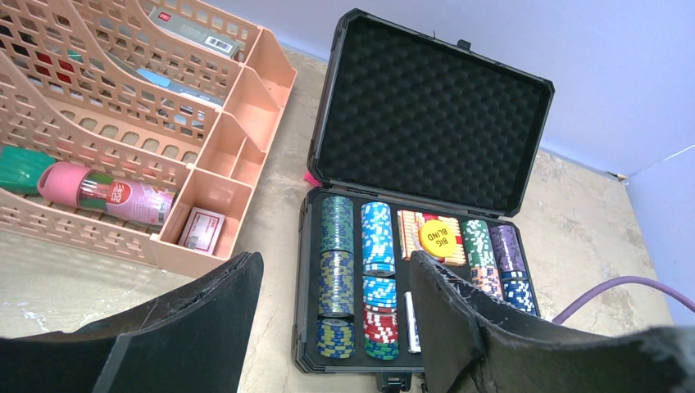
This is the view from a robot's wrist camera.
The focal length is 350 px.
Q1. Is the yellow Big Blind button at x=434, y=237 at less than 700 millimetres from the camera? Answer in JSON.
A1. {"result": true}

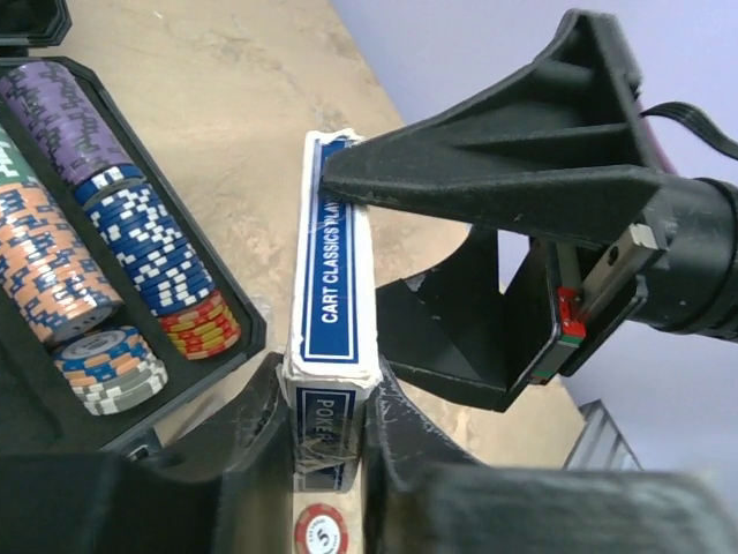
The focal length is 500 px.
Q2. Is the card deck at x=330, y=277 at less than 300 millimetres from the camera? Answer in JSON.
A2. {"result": true}

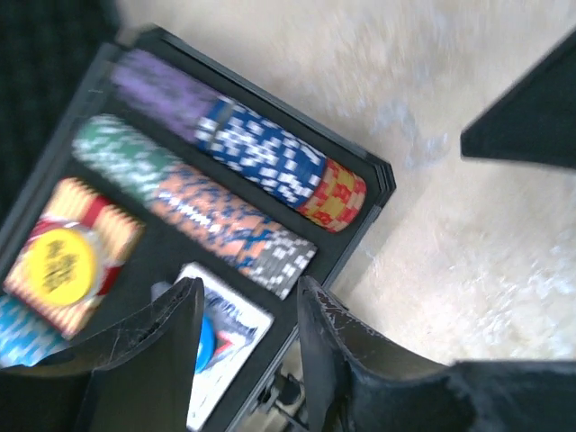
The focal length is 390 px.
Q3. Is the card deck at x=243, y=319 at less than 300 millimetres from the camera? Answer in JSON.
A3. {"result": true}

